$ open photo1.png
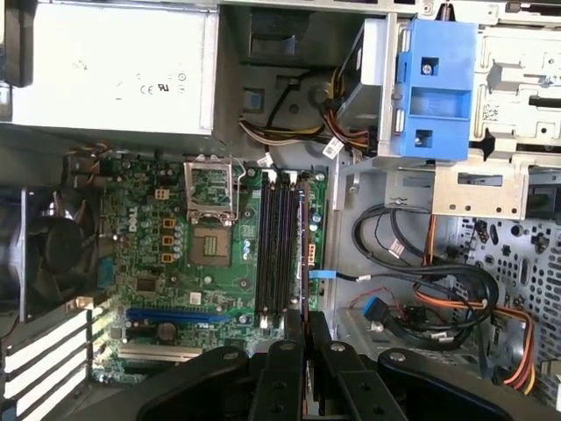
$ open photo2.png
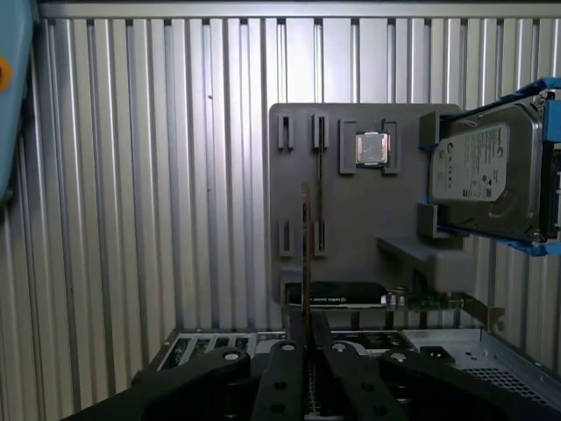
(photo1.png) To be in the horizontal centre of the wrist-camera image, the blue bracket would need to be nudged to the left.
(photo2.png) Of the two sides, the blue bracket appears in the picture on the left.
